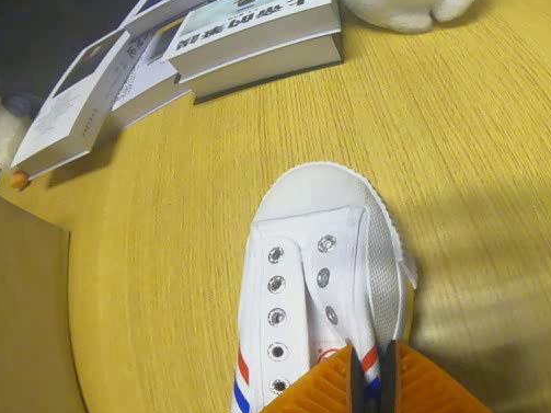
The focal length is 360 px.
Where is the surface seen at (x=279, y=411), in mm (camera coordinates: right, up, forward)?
(-3, -72, 95)

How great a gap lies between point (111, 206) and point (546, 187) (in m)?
0.390

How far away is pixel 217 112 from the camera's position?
346 millimetres

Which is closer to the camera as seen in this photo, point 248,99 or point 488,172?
point 488,172

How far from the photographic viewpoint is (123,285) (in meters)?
0.301

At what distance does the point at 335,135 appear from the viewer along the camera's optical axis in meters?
0.267

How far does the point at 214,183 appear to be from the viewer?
0.301 m

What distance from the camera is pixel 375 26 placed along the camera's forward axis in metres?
0.314

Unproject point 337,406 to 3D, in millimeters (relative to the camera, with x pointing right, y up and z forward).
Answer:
(15, -72, 95)

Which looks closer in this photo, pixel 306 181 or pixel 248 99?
pixel 306 181

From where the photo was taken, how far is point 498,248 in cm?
17.6

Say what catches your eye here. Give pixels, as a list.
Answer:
- box [3, 328]

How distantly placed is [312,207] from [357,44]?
0.764ft

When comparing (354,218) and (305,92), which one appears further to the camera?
(305,92)

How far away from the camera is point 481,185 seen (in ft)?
0.648

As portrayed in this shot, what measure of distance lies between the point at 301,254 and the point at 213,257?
0.121 meters

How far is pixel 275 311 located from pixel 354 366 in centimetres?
4.8

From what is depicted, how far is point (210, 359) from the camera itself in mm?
231
